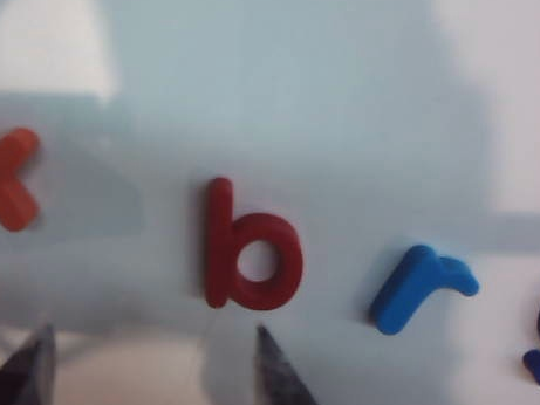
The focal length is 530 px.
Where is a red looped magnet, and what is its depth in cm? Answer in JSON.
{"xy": [229, 237], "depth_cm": 12.5}
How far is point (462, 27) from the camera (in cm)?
11.2
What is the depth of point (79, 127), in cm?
12.2
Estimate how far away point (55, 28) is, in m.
0.115
